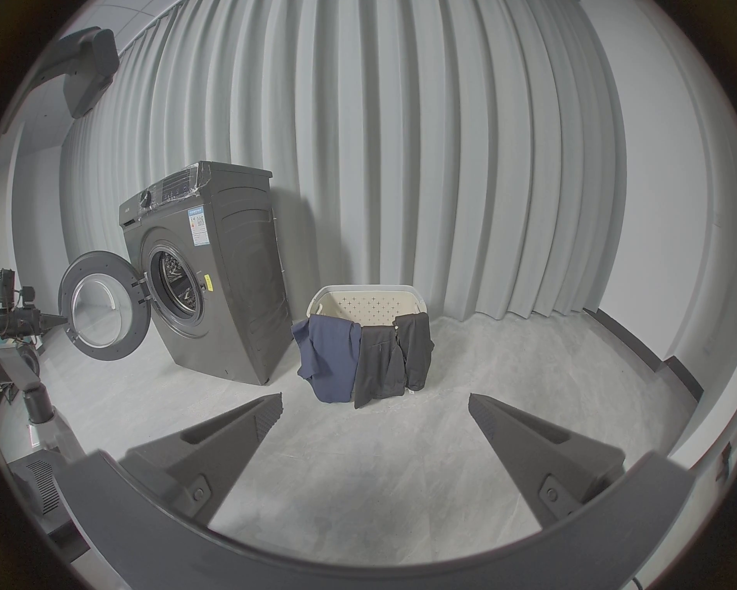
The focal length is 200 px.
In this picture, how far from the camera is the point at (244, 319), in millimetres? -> ~654 millimetres
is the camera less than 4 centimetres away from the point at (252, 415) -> no
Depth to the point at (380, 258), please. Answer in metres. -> ~1.101 metres
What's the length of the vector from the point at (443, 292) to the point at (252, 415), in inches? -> ~46.9 inches
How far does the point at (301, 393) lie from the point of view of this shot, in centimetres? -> ~75.0 centimetres
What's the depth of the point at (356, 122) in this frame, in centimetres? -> ~75.4 centimetres
